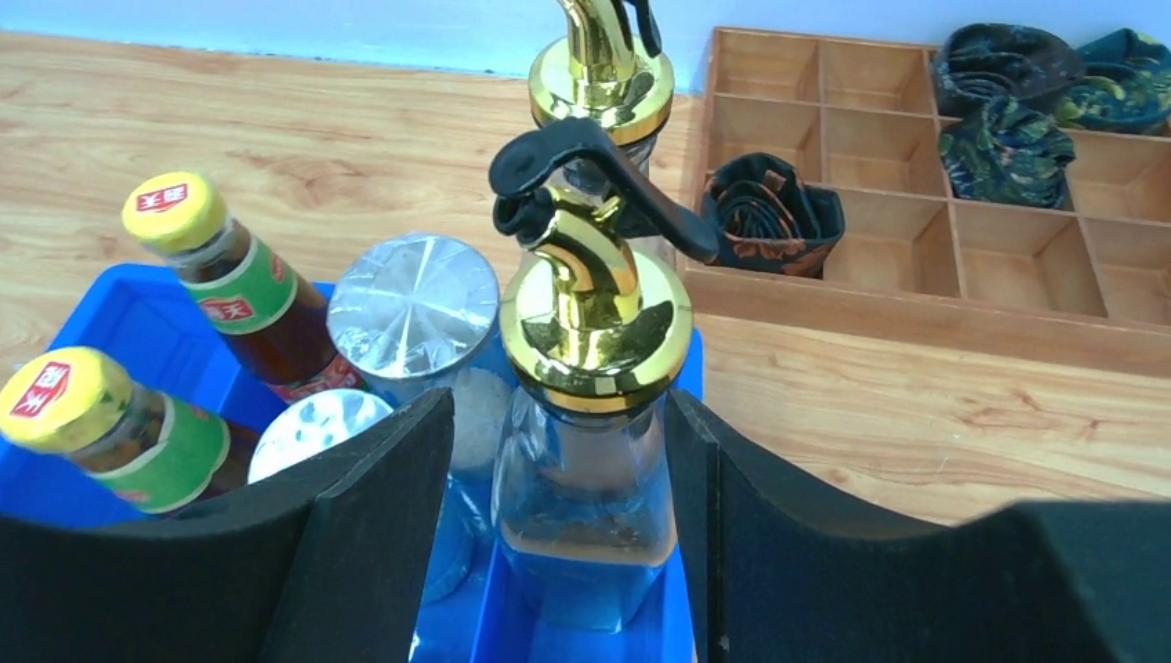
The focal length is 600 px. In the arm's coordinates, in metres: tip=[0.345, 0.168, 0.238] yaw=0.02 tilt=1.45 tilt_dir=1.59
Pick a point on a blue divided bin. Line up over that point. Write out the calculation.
Blue divided bin: at (136, 318)
Going straight down, the gripper lands at: (556, 406)
Offset right in the picture ≈ -0.266 m
Offset up in the picture ≈ 0.133 m
Picture right, in the arm's axes = (cos(yaw), sin(yaw)) = (cos(0.02), sin(0.02)) = (1.000, 0.020)
Picture up, in the arm's axes = (-sin(yaw), cos(yaw)) = (-0.020, 1.000)
Move = offset right · picture right + offset up · picture up = -0.266 · (1.000, 0.020) + 0.133 · (-0.020, 1.000) = (-0.269, 0.128) m
Goal = tip + move = (0.345, 0.168) + (-0.269, 0.128) = (0.076, 0.296) m
Distance to move = √((-0.269)² + 0.128²) = 0.298 m
Lined up before the move (within 0.02 m)? 0.298 ≥ 0.02, so no
